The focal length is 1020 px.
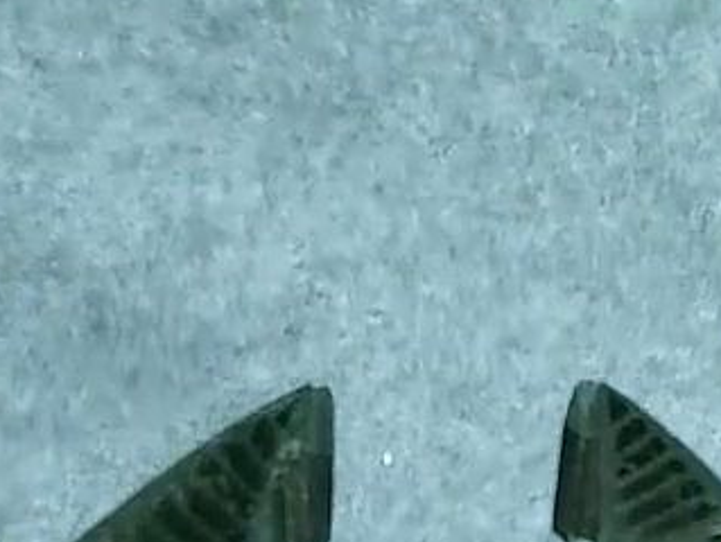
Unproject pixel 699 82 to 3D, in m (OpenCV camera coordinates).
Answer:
(0.082, -0.046, 0.241)

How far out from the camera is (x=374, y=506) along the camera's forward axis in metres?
0.251

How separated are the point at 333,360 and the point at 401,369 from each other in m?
0.017

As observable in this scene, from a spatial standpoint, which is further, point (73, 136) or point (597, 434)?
point (73, 136)

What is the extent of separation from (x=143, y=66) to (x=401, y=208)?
2.61 inches

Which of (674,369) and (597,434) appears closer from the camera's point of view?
(597,434)

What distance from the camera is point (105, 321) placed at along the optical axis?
0.237 m

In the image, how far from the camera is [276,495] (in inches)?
4.40

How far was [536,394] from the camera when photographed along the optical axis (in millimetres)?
251

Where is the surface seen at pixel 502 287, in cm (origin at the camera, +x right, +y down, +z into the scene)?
(3.4, 0.4, 24.5)

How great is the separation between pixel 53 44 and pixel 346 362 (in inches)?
3.84

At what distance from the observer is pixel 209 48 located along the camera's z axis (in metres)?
0.229

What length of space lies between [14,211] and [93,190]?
0.018 m

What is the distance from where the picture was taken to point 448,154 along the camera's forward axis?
0.782 ft

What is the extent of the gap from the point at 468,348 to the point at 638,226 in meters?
0.051

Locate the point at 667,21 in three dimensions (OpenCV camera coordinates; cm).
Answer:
(7.3, -6.0, 23.8)

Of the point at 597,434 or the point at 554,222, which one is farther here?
the point at 554,222

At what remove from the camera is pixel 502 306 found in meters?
0.246

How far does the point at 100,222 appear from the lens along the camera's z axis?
23.3cm

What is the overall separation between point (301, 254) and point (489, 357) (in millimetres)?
52

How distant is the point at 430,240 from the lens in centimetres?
24.1
